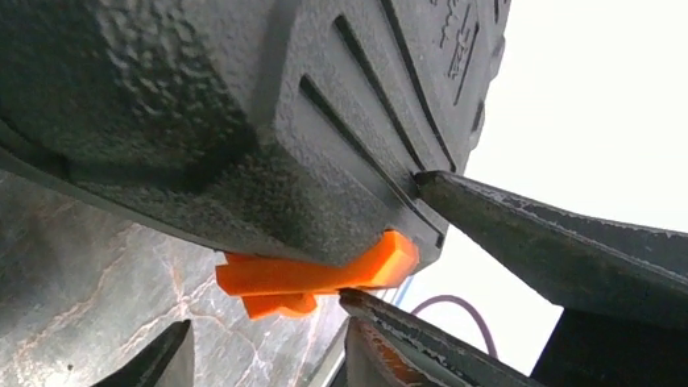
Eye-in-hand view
> Tell the distance of the fingers tips to the orange latch near (278, 286). Give it in centimeters.
1.6 cm
